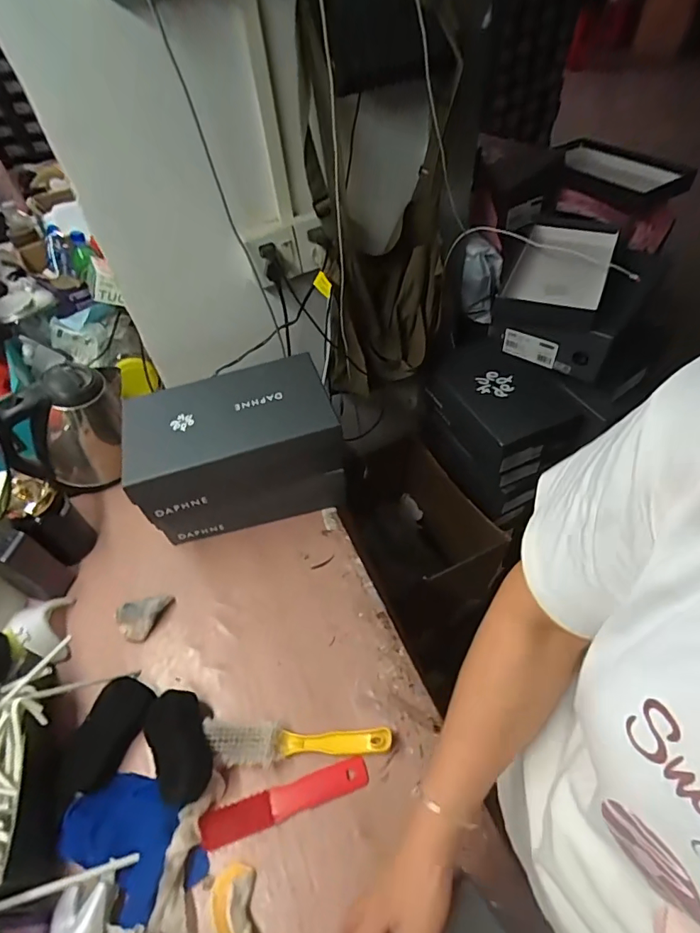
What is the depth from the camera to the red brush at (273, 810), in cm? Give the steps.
Edge pixels: (200, 834), (366, 767)
Actual size parallel to the image plane ≈ 20.5 cm
Size in the image = √((366 - 200)² + (834 - 767)²) = 179 px
Focal length ≈ 480 px
Depth = focal length × actual size / size in the image = 480 × 20.5 / 179 = 55.0 cm
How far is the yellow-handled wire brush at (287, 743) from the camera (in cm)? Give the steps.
Edge pixels: (205, 736), (393, 745)
Actual size parallel to the image plane ≈ 22.4 cm
Size in the image = √((393 - 205)² + (745 - 736)²) = 188 px
Depth = focal length × actual size / size in the image = 480 × 22.4 / 188 = 57.2 cm
